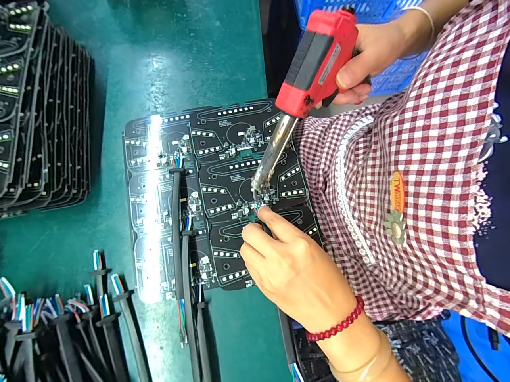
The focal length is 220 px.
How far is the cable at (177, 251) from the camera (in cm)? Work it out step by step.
Endpoints: (179, 157), (181, 345)
Physical size ~ 22.2 cm
Size in pixels = sqrt((181 - 179)**2 + (345 - 157)**2) = 188 px
Depth = focal length * physical size / size in pixels = 220 * 22.2 / 188 = 26.0 cm
